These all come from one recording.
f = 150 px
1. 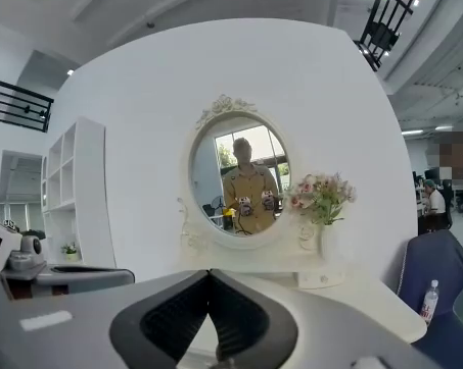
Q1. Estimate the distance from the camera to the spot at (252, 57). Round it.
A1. About 28 inches.

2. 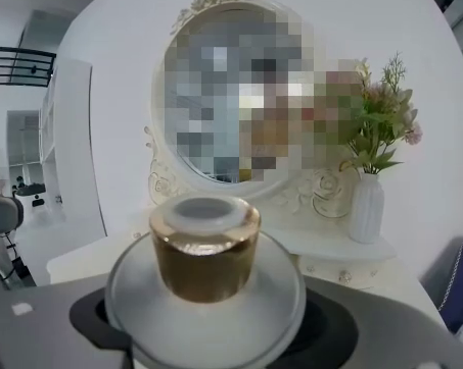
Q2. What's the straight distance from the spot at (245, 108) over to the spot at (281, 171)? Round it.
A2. About 8 inches.

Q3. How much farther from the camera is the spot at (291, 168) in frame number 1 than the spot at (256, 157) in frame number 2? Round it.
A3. 8 inches.

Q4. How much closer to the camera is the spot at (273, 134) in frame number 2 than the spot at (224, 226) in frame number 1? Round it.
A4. 12 inches.

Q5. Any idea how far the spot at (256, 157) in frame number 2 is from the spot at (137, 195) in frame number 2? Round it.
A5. About 21 inches.

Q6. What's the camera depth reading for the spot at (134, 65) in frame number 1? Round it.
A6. About 37 inches.

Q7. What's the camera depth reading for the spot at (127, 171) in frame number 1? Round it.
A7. About 34 inches.

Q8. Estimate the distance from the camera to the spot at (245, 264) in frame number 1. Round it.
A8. About 23 inches.

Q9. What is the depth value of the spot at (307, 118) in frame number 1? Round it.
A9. About 25 inches.

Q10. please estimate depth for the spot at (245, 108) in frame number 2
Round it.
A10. About 16 inches.

